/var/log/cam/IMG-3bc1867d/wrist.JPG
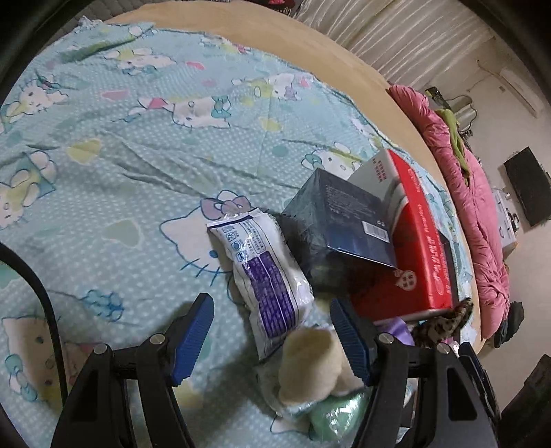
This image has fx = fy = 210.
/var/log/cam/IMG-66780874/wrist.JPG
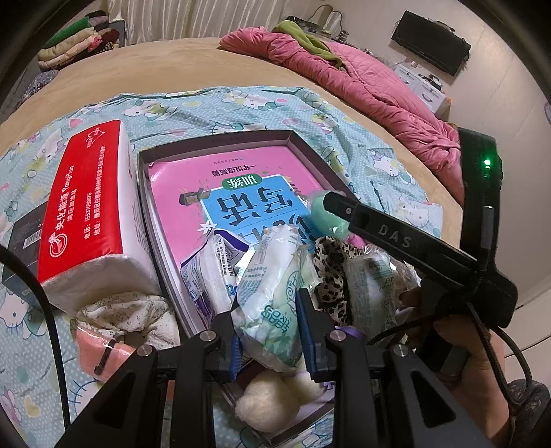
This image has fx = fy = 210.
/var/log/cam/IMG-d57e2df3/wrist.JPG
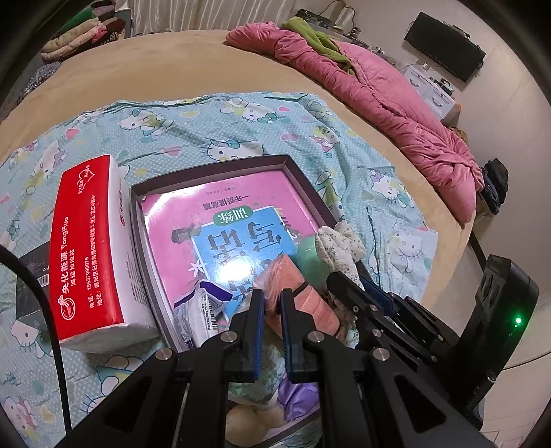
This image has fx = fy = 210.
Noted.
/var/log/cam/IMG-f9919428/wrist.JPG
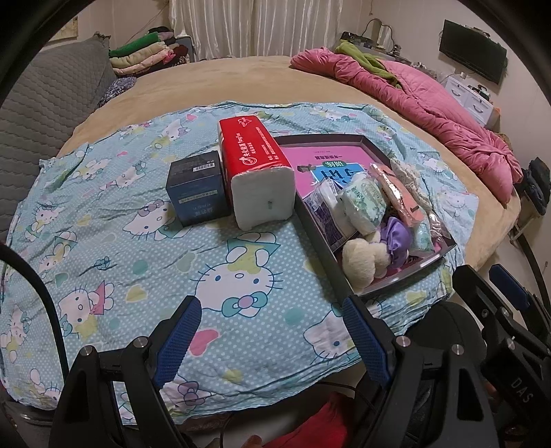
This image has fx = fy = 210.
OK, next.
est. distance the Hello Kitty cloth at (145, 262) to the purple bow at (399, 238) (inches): 12
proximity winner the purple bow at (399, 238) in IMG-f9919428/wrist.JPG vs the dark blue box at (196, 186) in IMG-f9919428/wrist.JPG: purple bow
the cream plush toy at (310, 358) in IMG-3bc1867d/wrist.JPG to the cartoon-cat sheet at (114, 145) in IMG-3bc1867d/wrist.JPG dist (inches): 9
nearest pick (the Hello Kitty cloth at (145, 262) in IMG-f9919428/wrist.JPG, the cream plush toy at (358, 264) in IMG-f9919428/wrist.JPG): cream plush toy
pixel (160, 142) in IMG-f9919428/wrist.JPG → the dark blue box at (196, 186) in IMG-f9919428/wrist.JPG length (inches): 11
